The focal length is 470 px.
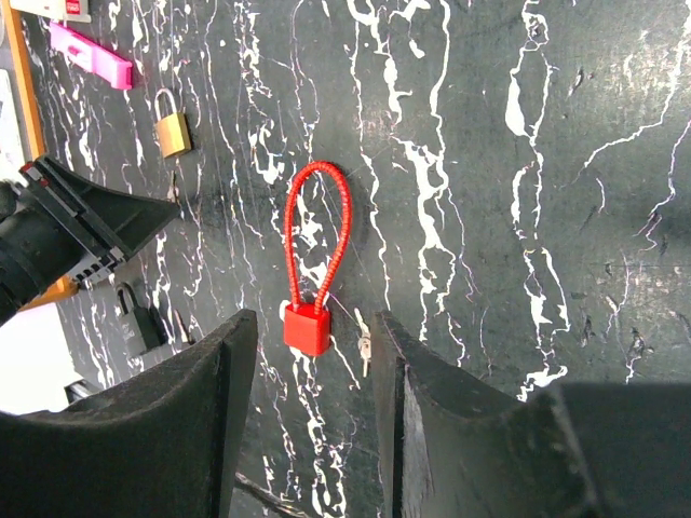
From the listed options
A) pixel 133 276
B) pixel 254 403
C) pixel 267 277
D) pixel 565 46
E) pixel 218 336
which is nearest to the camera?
pixel 218 336

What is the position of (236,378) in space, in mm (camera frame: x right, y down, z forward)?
(-27, 29, 114)

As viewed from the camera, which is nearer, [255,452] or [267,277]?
[267,277]

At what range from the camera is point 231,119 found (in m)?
0.359

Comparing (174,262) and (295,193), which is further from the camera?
(174,262)

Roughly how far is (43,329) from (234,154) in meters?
0.622

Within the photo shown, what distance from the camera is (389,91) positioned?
268mm

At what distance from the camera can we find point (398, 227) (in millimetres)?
286

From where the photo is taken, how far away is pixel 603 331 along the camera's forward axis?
0.745ft

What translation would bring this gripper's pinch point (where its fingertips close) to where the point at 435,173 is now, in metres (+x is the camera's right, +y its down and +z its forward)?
(0.061, -0.067, 0.113)

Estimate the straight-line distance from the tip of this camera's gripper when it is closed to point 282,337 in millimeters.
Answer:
247

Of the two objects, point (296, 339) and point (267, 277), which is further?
point (267, 277)

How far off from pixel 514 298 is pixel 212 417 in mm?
198

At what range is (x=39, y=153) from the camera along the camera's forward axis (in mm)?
573

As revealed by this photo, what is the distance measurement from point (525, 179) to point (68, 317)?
73.9 centimetres

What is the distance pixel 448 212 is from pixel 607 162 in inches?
3.21

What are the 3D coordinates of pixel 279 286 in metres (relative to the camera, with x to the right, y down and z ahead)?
(-0.053, 0.022, 0.374)

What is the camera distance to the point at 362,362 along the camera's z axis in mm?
335

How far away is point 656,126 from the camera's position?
19.4cm

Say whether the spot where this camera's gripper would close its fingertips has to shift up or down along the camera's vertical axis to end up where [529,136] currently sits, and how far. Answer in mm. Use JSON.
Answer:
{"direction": "up", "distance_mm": 78}

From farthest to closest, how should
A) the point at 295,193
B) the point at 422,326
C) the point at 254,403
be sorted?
the point at 254,403 > the point at 295,193 > the point at 422,326

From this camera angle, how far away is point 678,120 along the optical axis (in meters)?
0.189

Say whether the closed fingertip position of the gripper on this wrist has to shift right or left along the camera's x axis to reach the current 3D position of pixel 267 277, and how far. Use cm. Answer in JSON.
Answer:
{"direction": "left", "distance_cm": 5.3}

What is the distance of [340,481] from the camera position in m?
0.387

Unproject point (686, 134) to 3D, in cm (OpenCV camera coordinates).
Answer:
(13.6, -5.0, 18.8)

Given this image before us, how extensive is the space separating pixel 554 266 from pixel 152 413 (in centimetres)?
21.4

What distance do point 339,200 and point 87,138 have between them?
0.371m
